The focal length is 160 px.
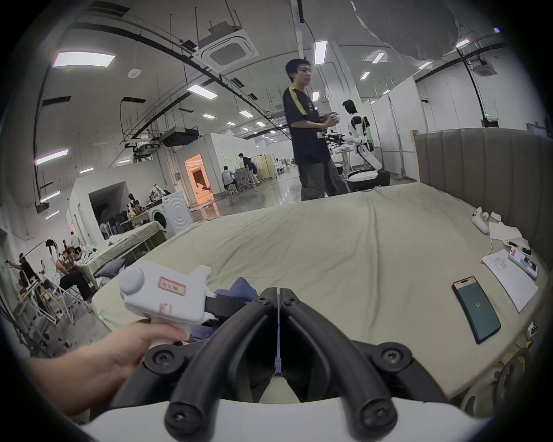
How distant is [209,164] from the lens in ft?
23.164

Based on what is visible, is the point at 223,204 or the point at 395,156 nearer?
the point at 395,156

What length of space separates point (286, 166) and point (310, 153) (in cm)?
657.2

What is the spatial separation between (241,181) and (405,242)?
7.021 metres

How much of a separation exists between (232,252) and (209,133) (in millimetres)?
7869

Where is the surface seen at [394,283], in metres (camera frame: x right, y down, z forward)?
(0.264, 0.138, 0.287)

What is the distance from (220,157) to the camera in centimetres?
705.5

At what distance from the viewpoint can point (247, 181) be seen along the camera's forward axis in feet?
22.751

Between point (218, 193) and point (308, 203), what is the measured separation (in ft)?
23.801

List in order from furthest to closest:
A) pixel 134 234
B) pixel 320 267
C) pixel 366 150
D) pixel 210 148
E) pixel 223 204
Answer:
pixel 210 148
pixel 223 204
pixel 366 150
pixel 134 234
pixel 320 267

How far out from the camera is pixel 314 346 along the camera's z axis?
2.34 inches

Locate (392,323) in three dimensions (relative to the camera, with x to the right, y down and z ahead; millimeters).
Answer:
(207, 182, 207)

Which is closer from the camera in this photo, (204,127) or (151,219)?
(151,219)

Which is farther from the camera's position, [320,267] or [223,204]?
[223,204]

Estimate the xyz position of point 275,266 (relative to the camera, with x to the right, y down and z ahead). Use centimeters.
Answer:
(-0.3, 13.8, 49.2)

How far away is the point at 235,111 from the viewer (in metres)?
6.889

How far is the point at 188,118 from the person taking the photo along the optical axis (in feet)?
21.367

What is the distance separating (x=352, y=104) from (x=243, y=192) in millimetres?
5266

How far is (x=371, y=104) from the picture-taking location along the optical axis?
2.977 m

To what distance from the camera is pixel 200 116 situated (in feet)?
22.377

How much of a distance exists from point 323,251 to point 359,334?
30.4 cm

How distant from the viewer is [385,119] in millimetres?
2642

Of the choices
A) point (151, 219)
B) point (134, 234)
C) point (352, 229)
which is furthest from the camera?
point (151, 219)
